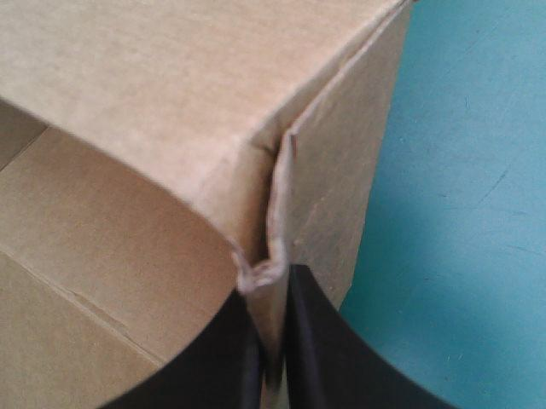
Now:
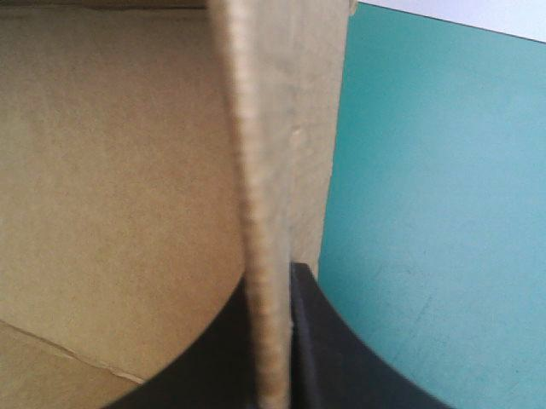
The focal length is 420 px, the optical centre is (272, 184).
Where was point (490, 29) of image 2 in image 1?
out of view
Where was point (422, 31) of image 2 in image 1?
out of view
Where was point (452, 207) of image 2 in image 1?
out of view
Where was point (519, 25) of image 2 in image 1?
out of view
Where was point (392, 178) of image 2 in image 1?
out of view
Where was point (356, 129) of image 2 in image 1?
out of view
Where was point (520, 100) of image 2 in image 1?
out of view
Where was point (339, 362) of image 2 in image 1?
on the gripper
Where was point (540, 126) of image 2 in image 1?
out of view
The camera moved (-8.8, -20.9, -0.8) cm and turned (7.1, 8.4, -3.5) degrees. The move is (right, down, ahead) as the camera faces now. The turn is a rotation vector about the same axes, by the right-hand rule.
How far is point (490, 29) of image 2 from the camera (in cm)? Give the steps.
Same point in image 1: out of view, so can't triangulate
Estimated depth ≈ 43.7 cm
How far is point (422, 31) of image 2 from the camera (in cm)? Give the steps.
Same point in image 1: out of view, so can't triangulate
Estimated depth ≈ 45.4 cm
